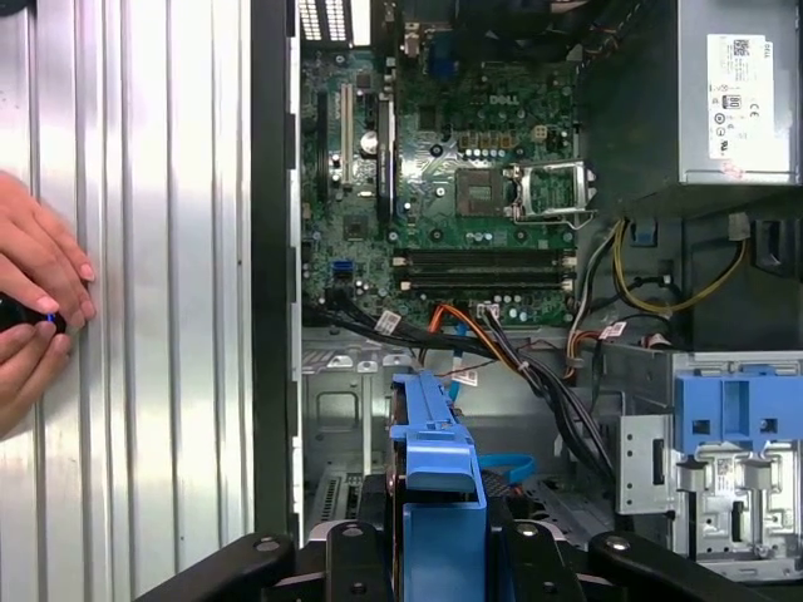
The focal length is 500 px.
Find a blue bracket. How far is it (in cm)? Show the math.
Position in the image: (444, 527)
Endpoints: (407, 490), (481, 484)
Size in the image = √((481 - 407)² + (490 - 484)²) = 74 px
True size ≈ 2.0 cm
Distance from the camera = focal length × true size / size in the image = 500 × 2.0 / 74 = 13.5 cm
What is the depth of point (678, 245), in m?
0.461
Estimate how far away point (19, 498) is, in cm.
43.8
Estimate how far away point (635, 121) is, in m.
0.357
